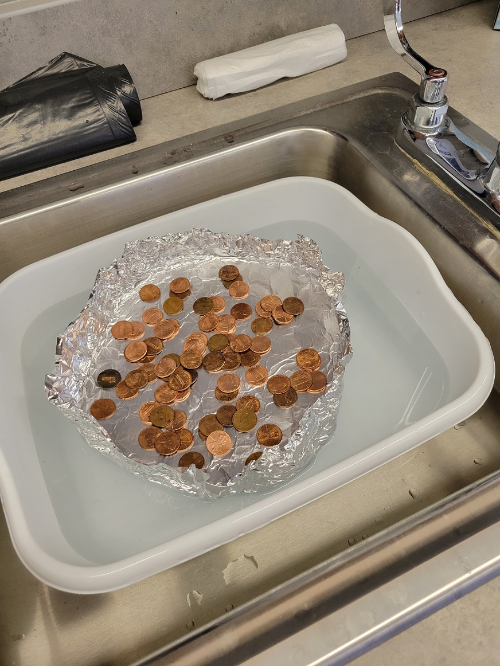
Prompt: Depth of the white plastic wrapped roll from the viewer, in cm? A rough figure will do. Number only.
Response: 75

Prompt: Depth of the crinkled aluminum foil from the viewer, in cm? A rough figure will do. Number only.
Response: 62

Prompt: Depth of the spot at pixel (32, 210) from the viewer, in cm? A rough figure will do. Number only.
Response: 64

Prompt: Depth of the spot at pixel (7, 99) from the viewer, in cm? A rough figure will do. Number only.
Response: 67

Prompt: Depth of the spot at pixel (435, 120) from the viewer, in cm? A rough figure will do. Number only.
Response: 63

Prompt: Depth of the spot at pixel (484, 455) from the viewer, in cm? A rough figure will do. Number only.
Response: 56

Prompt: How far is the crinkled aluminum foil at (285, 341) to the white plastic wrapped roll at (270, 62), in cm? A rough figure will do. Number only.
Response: 32

